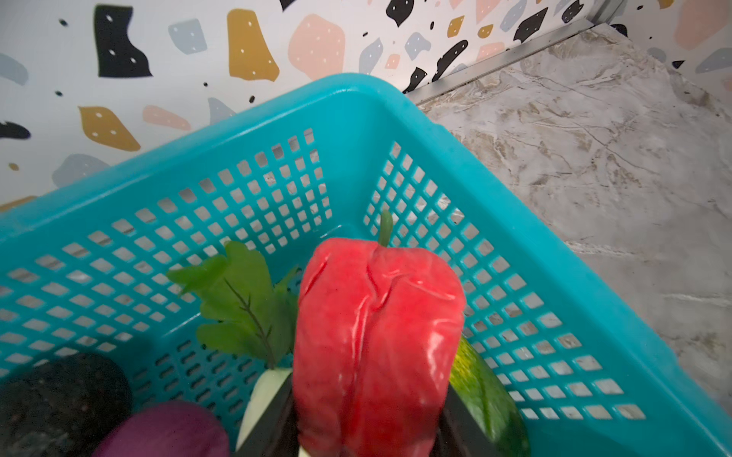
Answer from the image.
Q: Is pixel [257, 173] in front of pixel [346, 394], as seen from the camera?
A: Nope.
Q: please estimate depth for pixel [583, 238]
[mm]
A: Estimated at 241 millimetres.
Q: How far are pixel [203, 227] and pixel [560, 293] from each other in mm?
A: Around 183 millimetres.
Q: Estimate the camera's range to pixel [203, 227]. [mm]
A: Roughly 148 millimetres.
Q: For this photo, is pixel [560, 293] or pixel [455, 89] closer to the camera?
A: Going with pixel [560, 293].
Q: 30 millimetres — is pixel [348, 272] closer than that to the camera?
A: Nope.
